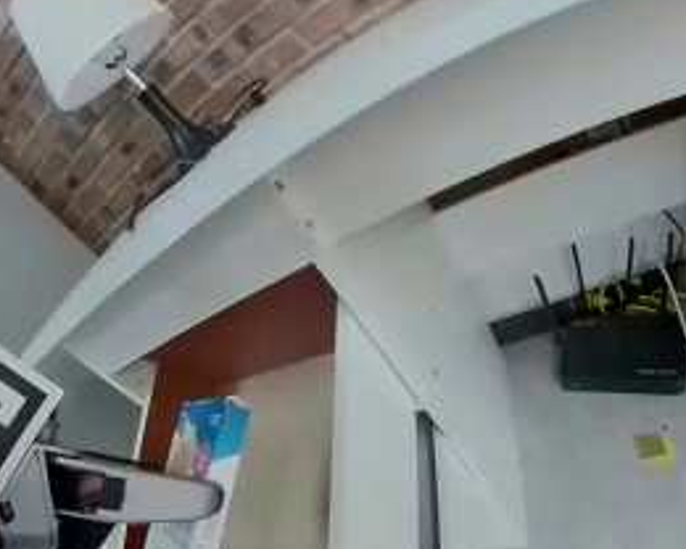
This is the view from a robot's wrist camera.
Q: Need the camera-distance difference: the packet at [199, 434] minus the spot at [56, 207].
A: approximately -665 mm
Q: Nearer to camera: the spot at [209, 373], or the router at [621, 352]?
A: the spot at [209, 373]
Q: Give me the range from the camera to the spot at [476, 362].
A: approximately 611 mm
